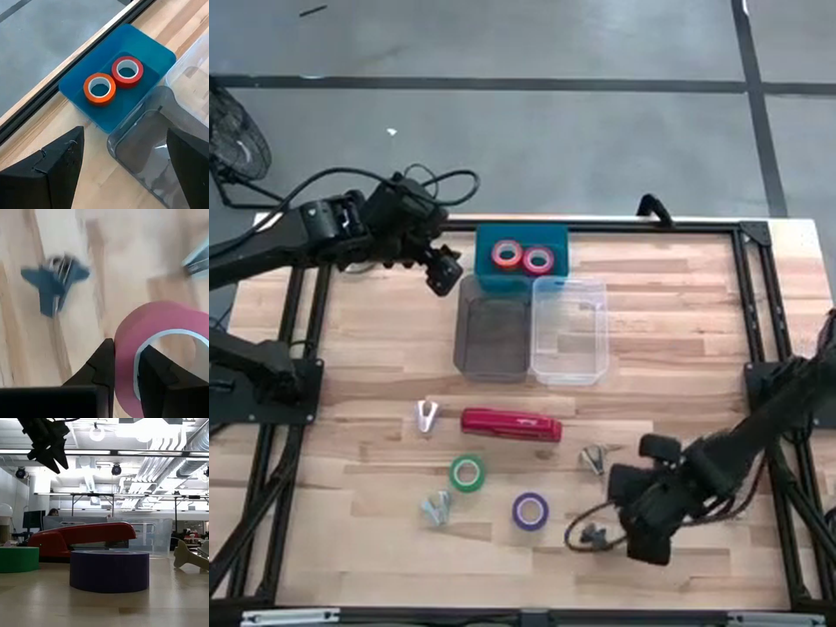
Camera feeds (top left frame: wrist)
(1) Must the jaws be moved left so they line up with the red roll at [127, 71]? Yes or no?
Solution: no
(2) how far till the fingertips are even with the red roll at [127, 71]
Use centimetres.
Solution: about 29.1 cm
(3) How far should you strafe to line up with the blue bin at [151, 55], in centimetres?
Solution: 7.3 cm right
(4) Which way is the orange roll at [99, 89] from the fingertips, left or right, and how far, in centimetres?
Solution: 3.0 cm left
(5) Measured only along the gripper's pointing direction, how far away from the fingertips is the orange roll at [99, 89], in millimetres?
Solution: about 260 mm
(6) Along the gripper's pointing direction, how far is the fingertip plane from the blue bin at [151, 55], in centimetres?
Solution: about 28.8 cm
